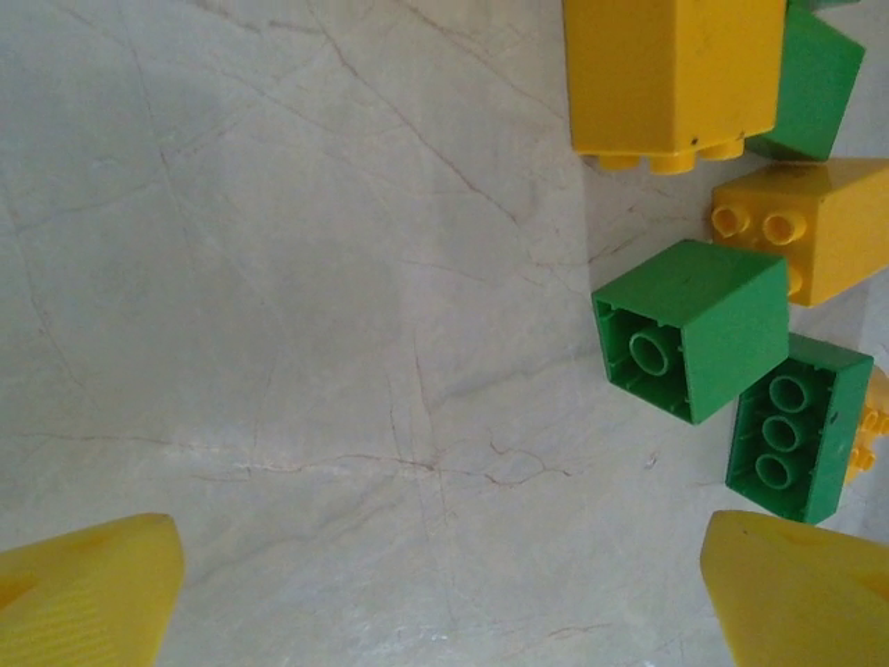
Suppose a fan blew on the green lego at (695,327) from the side that faces away from the centre of the picture. Which way would it get pushed, left or right?
left
Panning which way, right or left, would be a mistake if you want the green lego at (695,327) centred in the shot?
left
Suppose the picture is drawn on a screen starting at its top row. Which shows up first, the yellow lego at (674,77) or the green lego at (695,327)?
the yellow lego
